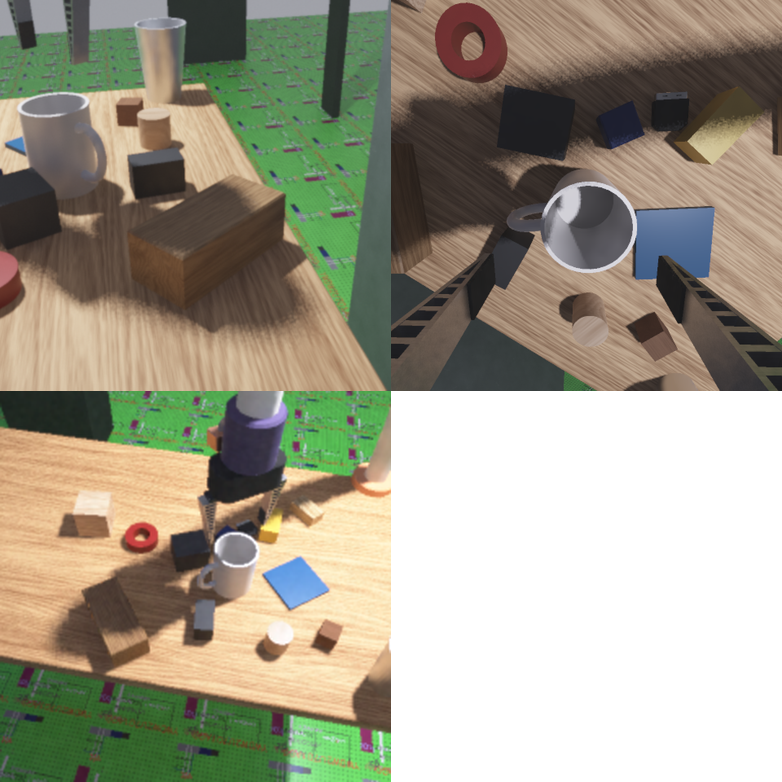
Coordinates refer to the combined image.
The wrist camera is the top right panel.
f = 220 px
> Guess how far the cylinder at (589, 320) is from the lens. No need to be exact.
approx. 25 cm
> Give the depth of the block at (535, 123) relative to the camera. No need to be exact.
approx. 19 cm
> Say which is more distant from the camera: the cube at (620, 125) or the mug at (582, 222).
the mug
